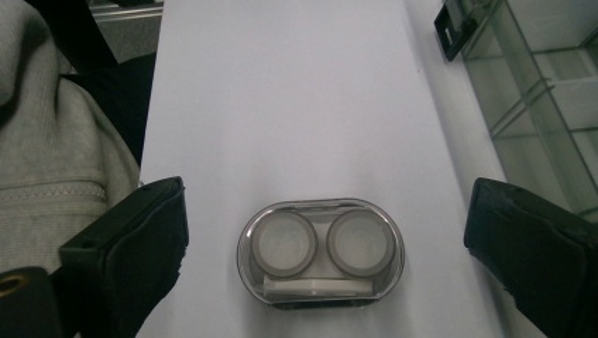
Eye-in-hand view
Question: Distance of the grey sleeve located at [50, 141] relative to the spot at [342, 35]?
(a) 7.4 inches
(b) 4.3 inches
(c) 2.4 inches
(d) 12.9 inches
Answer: (a)

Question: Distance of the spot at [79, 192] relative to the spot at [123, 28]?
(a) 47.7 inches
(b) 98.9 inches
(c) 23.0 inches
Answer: (a)

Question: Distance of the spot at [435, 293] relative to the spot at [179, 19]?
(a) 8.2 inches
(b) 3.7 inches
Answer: (a)

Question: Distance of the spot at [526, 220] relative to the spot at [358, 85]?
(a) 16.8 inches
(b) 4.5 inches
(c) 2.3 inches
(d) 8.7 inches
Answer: (b)

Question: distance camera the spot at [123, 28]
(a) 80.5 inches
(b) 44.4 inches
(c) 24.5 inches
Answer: (b)

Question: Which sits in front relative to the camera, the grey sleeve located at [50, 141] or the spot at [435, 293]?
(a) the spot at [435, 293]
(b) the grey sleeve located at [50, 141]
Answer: (a)

